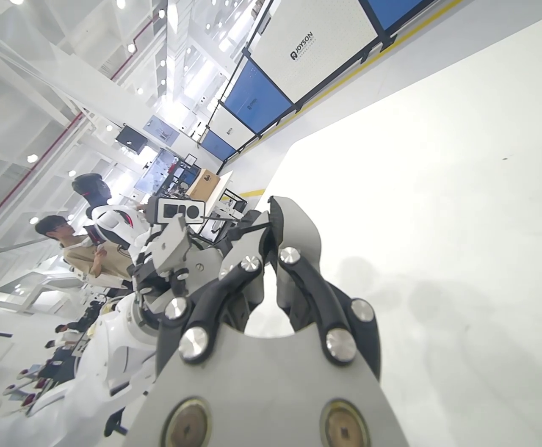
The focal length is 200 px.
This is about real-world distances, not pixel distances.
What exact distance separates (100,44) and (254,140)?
123.44 inches

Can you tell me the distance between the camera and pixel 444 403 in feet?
0.48

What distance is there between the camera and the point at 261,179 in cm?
253.3

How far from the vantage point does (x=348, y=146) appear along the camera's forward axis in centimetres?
42.8

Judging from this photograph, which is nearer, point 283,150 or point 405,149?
point 405,149

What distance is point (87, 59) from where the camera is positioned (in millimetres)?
3220

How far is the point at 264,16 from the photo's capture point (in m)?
2.09

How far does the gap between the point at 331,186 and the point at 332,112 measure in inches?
74.82

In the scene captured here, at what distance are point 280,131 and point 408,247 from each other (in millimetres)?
3021

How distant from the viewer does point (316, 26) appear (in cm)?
191.4

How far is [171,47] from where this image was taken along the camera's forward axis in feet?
13.57

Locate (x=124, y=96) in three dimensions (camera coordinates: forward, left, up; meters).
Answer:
(3.649, 2.914, 2.284)

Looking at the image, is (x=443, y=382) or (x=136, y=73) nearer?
(x=443, y=382)

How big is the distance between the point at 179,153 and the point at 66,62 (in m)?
2.18

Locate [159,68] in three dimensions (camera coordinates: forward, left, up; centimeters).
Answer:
(447.7, 275.1, 345.9)

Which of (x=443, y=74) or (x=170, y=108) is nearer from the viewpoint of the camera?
(x=443, y=74)

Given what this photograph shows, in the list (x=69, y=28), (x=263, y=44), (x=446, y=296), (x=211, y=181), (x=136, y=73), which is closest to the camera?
(x=446, y=296)

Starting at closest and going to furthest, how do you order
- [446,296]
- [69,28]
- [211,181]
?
[446,296], [211,181], [69,28]

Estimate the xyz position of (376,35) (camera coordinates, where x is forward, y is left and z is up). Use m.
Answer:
(1.805, -0.960, 1.692)

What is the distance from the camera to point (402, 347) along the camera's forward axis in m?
0.18

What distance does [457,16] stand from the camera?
1286 mm

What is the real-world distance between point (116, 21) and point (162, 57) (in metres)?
1.26

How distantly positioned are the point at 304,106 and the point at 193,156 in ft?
10.23
